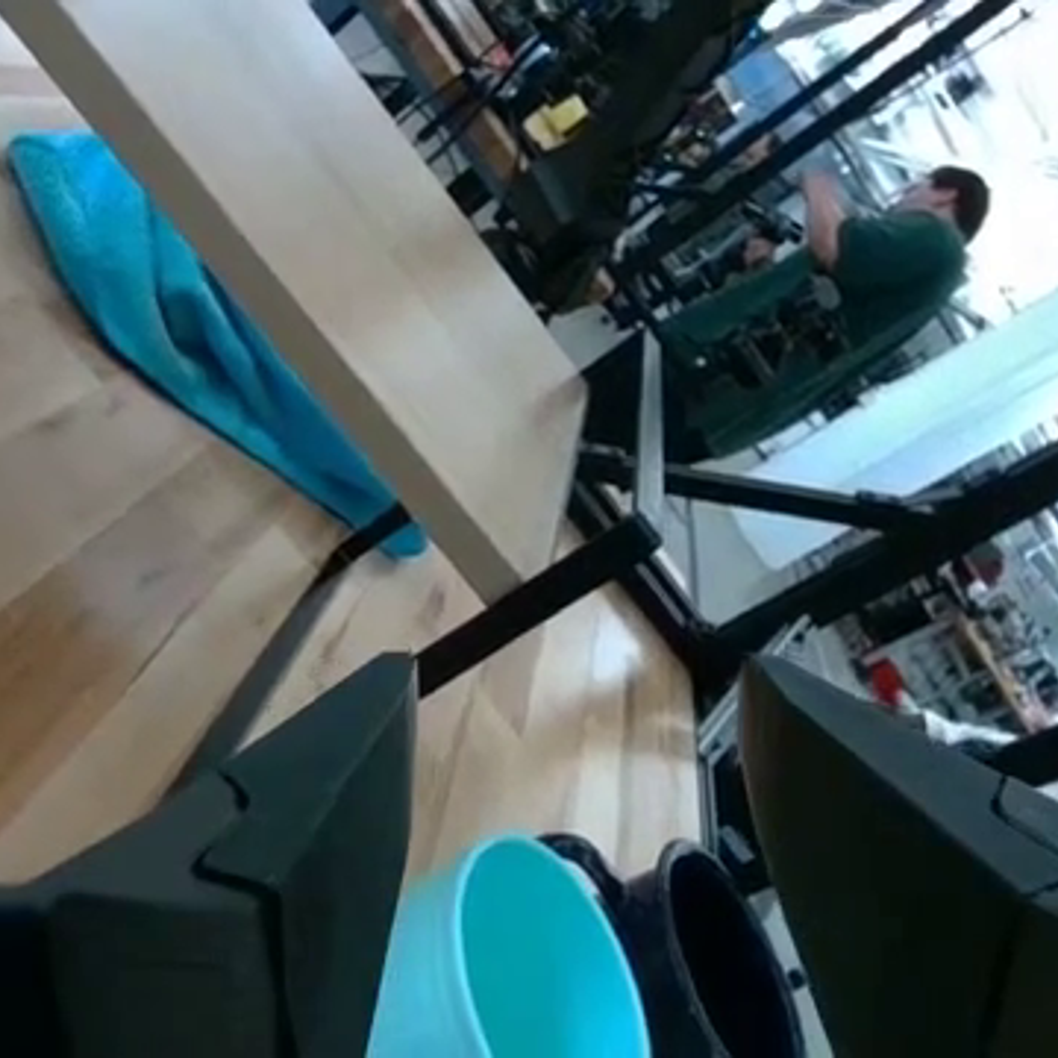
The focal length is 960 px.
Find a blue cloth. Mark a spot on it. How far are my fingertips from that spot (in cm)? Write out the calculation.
Where the fingertips would meet: at (596, 704), depth ≈ 11.0 cm
Blue cloth: at (166, 318), depth ≈ 43.5 cm
Ahead = object depth − fingertip depth = 43.5 − 11.0 = 32.5 cm
Right of the fingertips ≈ -16.7 cm
Down from the fingertips ≈ -11.9 cm
Straight-line distance = √(ahead² + right² + down²) = √(32.5² + (-16.7)² + (-11.9)²) = 38.4 cm
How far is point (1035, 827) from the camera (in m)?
0.07
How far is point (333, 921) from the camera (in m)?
0.07
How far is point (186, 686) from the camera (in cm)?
33.9
